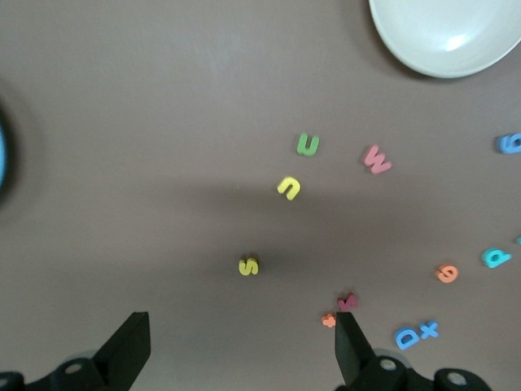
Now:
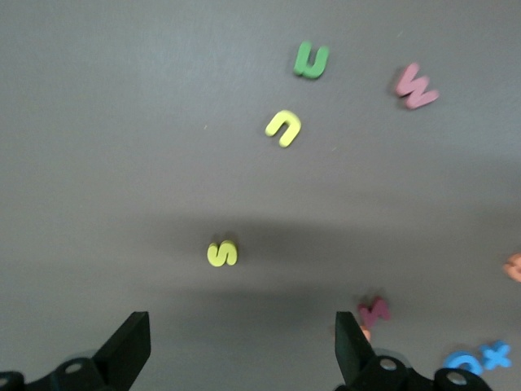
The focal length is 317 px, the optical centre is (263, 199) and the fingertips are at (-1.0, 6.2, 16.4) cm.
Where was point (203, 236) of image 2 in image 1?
[235, 256]
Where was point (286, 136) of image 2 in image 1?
[291, 193]
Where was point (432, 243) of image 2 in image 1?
[387, 258]
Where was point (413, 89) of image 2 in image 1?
[375, 161]
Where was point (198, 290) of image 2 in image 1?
[232, 290]
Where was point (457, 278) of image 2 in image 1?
[403, 280]
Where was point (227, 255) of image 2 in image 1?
[251, 268]
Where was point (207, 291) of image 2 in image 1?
[238, 291]
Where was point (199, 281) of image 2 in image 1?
[232, 286]
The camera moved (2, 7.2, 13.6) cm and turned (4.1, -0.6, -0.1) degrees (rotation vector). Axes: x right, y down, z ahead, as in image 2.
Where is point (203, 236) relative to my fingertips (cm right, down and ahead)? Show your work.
Match in image 1: (235, 256)
Lens distortion: small
Corrected for the turn = (235, 256) rotated by (-4.1, 0.6, 0.1) degrees = (238, 280)
Disparity in y = 280 - 236 = 44 px
Pixels from centre = 280 - 199 = 81 px
Depth = (focal length · move down - pixels from centre · move ahead) / disparity = (317 · 7.2 - 81 · 13.6) / 44 = (2282.4 - 1101.6) / 44 = 1180.8 / 44 = 26.8 cm
Right of the camera = (x - centre x) · depth / focal length = (203 - 263) · 26.8 / 317 = -5.1 cm
Down from the camera = (y - centre y) · depth / focal length = (236 - 199) · 26.8 / 317 = 3.1 cm
From the fingertips = (right, down, depth) - fingertips = (-5.1, 3.1, 26.8) - (-1.0, 6.2, 16.4) = (-4.1, -3.1, 10.4) cm
Between the fingers? no
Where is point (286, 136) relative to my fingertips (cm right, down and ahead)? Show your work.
Match in image 1: (291, 193)
Lens distortion: small
Corrected for the turn = (291, 193) rotated by (-4.1, 0.6, 0.1) degrees = (294, 216)
Disparity in y = 216 - 136 = 80 px
Pixels from centre = 216 - 199 = 17 px
Depth = (focal length · move down - pixels from centre · move ahead) / disparity = (317 · 7.2 - 17 · 13.6) / 80 = (2282.4 - 231.2) / 80 = 2051.2 / 80 = 25.6 cm
Right of the camera = (x - centre x) · depth / focal length = (286 - 263) · 25.6 / 317 = 1.9 cm
Down from the camera = (y - centre y) · depth / focal length = (136 - 199) · 25.6 / 317 = -5.1 cm
From the fingertips = (right, down, depth) - fingertips = (1.9, -5.1, 25.6) - (-1.0, 6.2, 16.4) = (2.9, -11.3, 9.2) cm
Between the fingers? no
